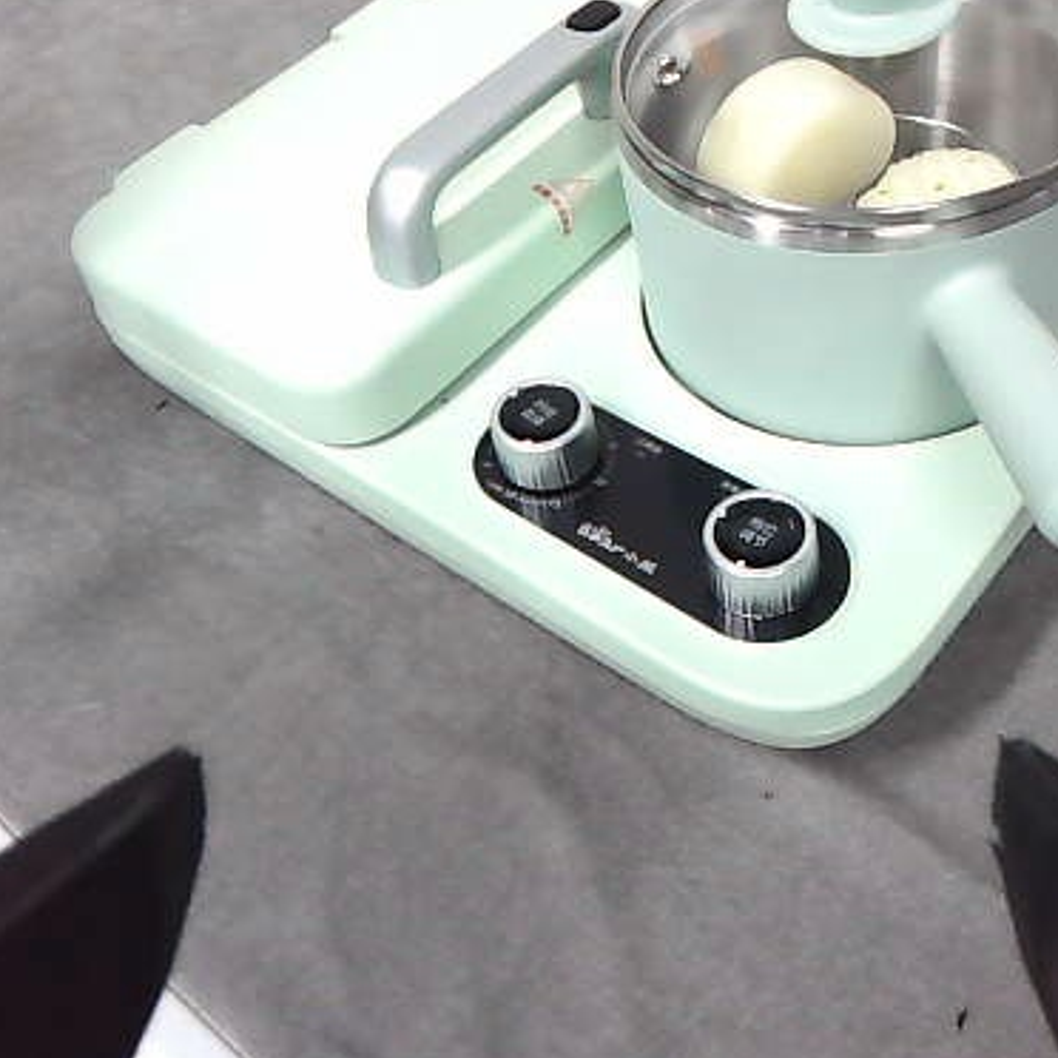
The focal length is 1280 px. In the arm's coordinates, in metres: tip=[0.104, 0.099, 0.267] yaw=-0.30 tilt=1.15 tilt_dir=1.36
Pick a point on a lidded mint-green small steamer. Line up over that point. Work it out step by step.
Lidded mint-green small steamer: pixel (874, 260)
Spot straight below the gripper: below the picture
Offset right in the picture ≈ 0.056 m
Offset up in the picture ≈ 0.222 m
Picture right, in the arm's axes = (cos(yaw), sin(yaw)) = (cos(-0.30), sin(-0.30)) = (0.955, -0.296)
Picture up, in the arm's axes = (-sin(yaw), cos(yaw)) = (0.296, 0.955)
Move = offset right × picture right + offset up × picture up = 0.056 × (0.955, -0.296) + 0.222 × (0.296, 0.955) = (0.119, 0.195) m
Goal = tip + move = (0.104, 0.099) + (0.119, 0.195) = (0.223, 0.294) m
Length of the move = √(0.119² + 0.195²) = 0.228 m
Lined up before moving (within 0.02 m)? 0.228 ≥ 0.02, so no
